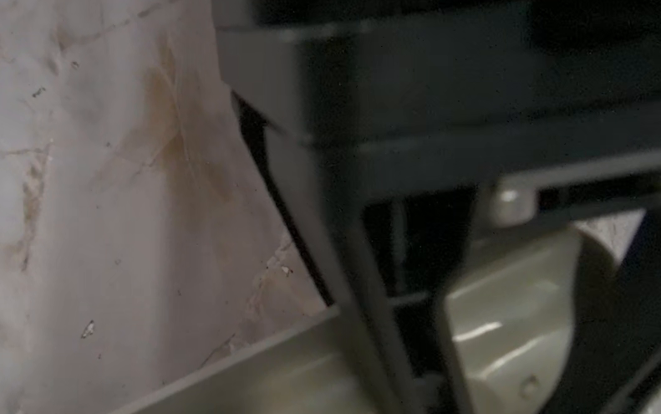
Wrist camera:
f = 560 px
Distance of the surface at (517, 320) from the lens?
approx. 0.091 m
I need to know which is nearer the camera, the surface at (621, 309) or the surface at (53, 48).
the surface at (621, 309)
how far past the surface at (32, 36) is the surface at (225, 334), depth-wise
approx. 0.028 m
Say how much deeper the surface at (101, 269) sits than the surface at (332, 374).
approx. 0.080 m
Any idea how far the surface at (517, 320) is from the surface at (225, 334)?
approx. 0.127 m
